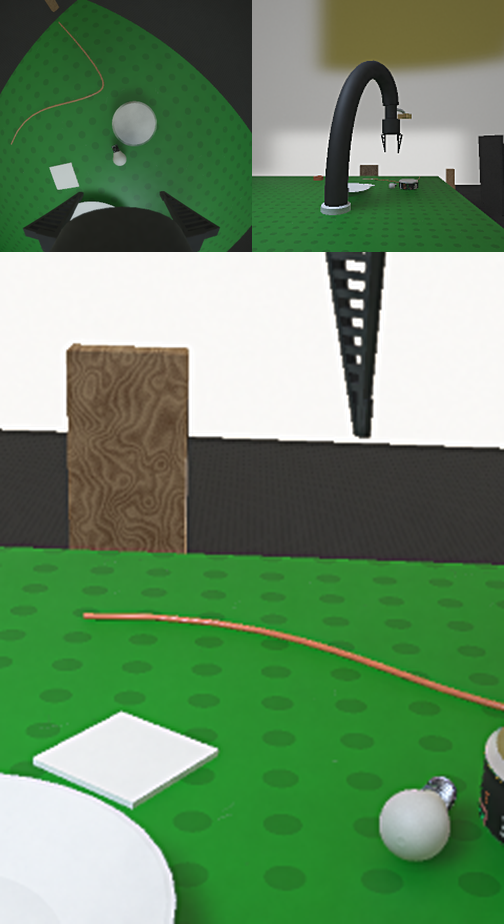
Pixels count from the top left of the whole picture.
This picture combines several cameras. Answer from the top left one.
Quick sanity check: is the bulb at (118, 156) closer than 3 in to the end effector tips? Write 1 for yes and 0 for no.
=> 0
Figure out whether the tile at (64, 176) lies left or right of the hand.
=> left
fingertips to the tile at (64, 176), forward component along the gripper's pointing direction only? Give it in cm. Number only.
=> 15.8
